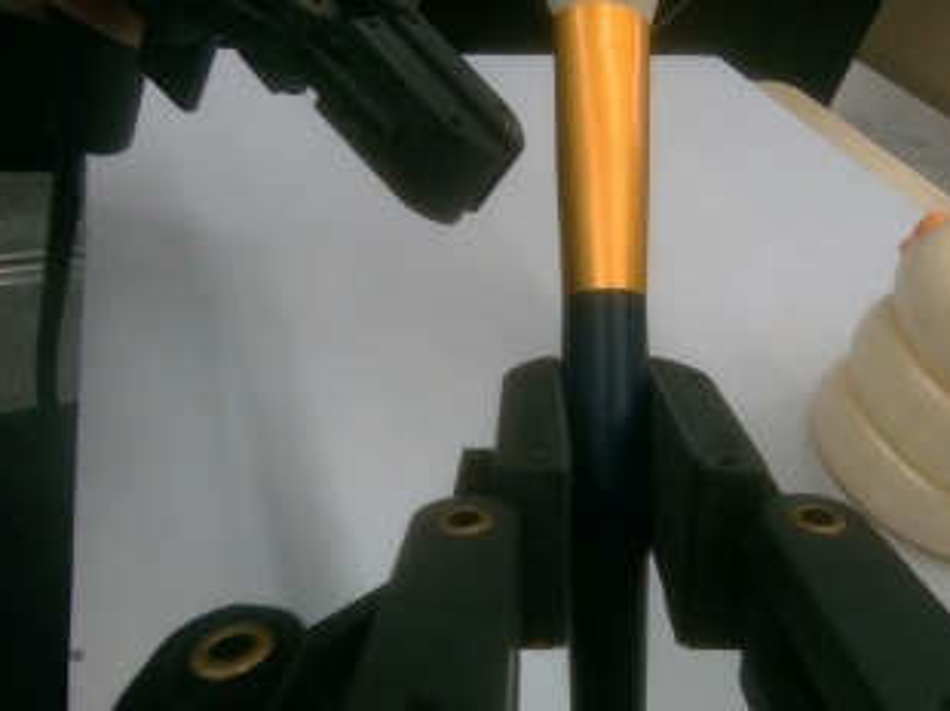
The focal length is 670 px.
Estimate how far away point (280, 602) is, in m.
0.20
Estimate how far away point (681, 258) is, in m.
0.36
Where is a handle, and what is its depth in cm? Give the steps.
Position in the image: (611, 387)
Edges: (562, 367), (648, 367)
Span in pixels = 648 - 562 = 86 px
Real span ≈ 1.1 cm
Distance = focal length * real span / span in pixels = 670 * 1.1 / 86 = 8.6 cm
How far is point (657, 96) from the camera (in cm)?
51.5
